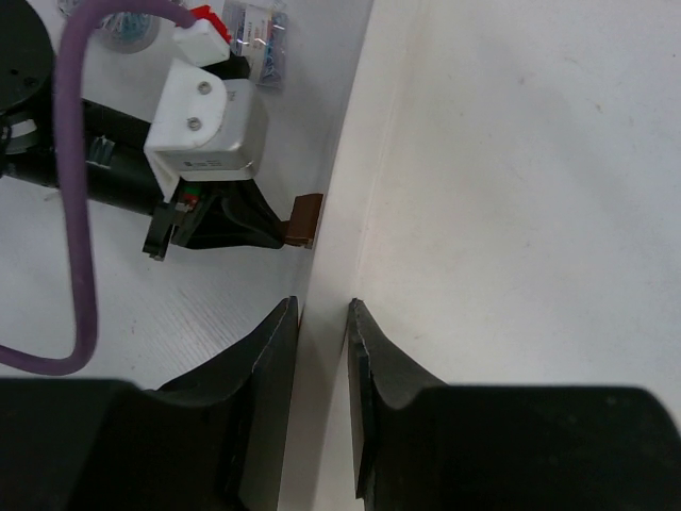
how far apart the spot at pixel x=495, y=84 and the spot at pixel x=579, y=205
(1) 0.077 m
(2) 0.155 m
=> (1) 0.077 m
Please report the distance between the lens and the spot at pixel x=558, y=194.
(1) 0.117 m
(2) 0.216 m
=> (2) 0.216 m
Tell me the distance between the camera and the spot at pixel x=579, y=205.
(1) 0.218 m
(2) 0.450 m
(3) 0.105 m
=> (1) 0.218 m
distance camera the spot at pixel x=328, y=362
(1) 0.080 m
(2) 0.139 m
(3) 0.046 m
=> (2) 0.139 m
Please report the distance between the lens and the spot at pixel x=173, y=184.
(1) 0.104 m
(2) 0.437 m
(3) 0.051 m
(4) 0.213 m
=> (4) 0.213 m
How far away does the spot at pixel x=495, y=84 sit from the point where this was shot?
(1) 0.389 m
(2) 0.211 m
=> (2) 0.211 m
Depth of the spot at pixel x=543, y=16 from the viewer?
(1) 0.623 m
(2) 0.369 m
(3) 0.219 m
=> (3) 0.219 m
The spot at pixel x=511, y=361 from the spot at pixel x=173, y=184, distance?
(1) 0.374 m
(2) 0.191 m
=> (2) 0.191 m
